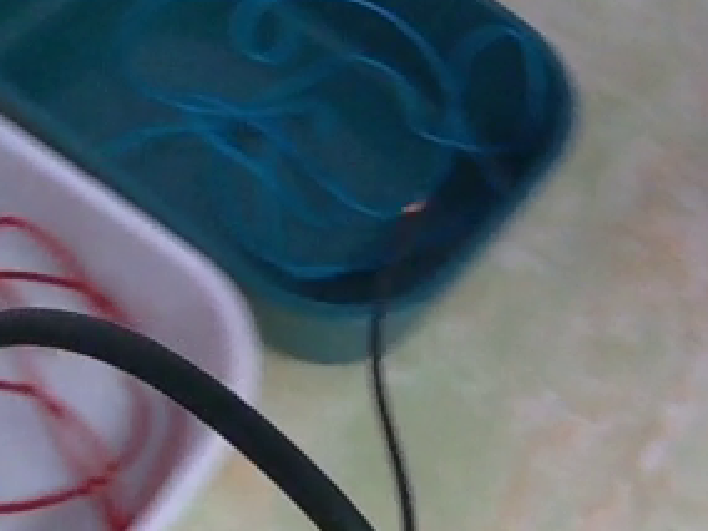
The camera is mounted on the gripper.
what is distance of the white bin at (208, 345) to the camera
Depth: 335 mm.

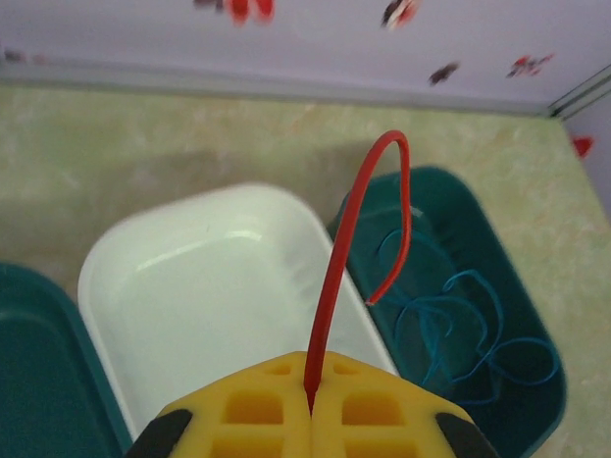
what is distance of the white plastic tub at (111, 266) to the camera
Depth: 241 mm.

